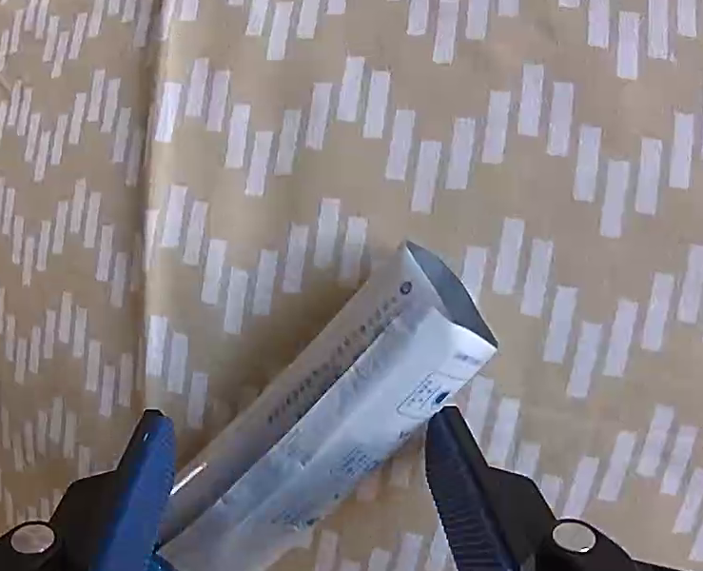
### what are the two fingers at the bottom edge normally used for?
gripping and picking things up

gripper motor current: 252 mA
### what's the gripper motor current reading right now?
252 mA

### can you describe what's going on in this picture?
a gripper with two black and blue fingers is reaching toward a long silvery-white package that's open at one end. the package is lying on tan cloth with rows of pale dashes in a zigzag pattern. there's a crease running down the left side of the cloth.

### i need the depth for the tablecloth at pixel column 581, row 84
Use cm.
about 12.7 cm

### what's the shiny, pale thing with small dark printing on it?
an open, empty-looking wrapper or packet

